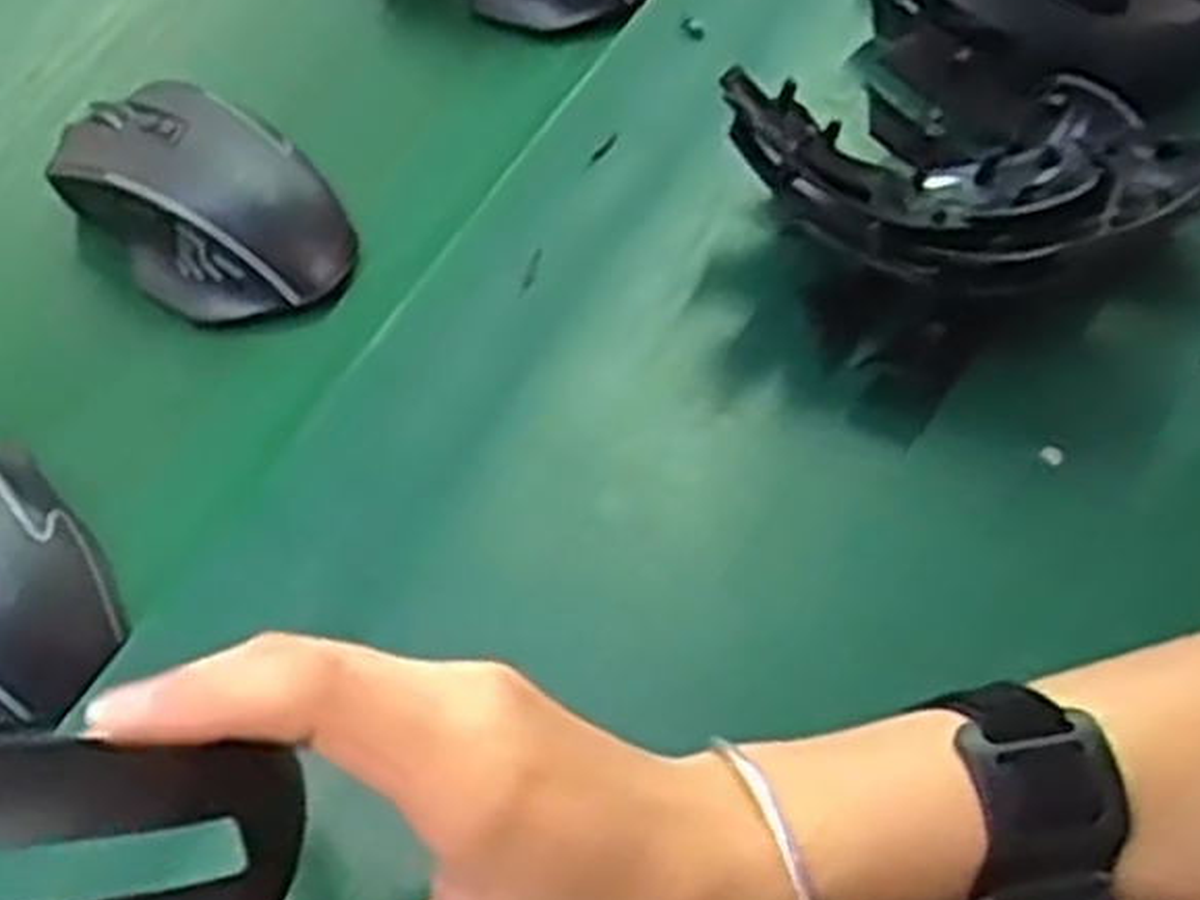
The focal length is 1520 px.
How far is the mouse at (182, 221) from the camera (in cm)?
53.0
